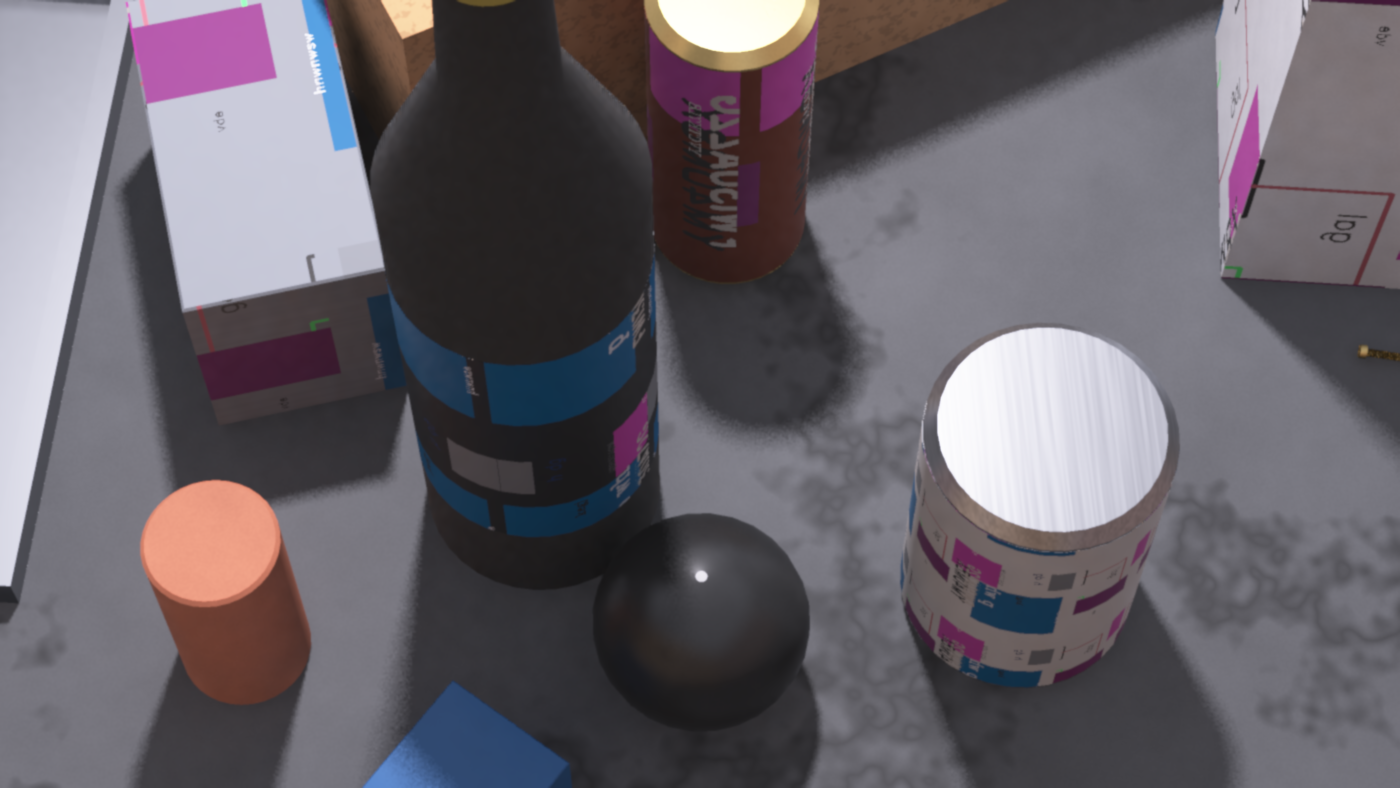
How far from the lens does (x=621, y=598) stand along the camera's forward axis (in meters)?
0.84

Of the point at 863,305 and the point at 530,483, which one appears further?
the point at 863,305

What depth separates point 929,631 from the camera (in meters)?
0.88

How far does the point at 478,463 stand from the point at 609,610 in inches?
2.36

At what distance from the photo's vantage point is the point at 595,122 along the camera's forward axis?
2.385 ft

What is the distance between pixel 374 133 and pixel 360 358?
10.7 centimetres

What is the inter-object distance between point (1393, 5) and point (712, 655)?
27.4 centimetres

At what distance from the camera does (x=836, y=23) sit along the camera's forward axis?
97.0 centimetres

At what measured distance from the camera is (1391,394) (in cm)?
93.7

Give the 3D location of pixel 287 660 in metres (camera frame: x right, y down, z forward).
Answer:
(-0.128, 0.082, 0.872)

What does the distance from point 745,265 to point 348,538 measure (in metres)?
0.16

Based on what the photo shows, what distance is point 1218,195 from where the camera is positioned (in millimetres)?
974

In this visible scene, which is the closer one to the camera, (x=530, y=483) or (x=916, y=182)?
(x=530, y=483)

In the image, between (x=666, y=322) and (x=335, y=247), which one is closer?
(x=335, y=247)

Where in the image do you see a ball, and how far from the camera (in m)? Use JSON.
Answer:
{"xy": [701, 622], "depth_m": 0.829}

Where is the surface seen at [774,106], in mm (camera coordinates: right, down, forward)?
(23, -88, 864)

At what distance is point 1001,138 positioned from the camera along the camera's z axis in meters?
0.98

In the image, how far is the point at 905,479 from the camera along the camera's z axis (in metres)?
0.92
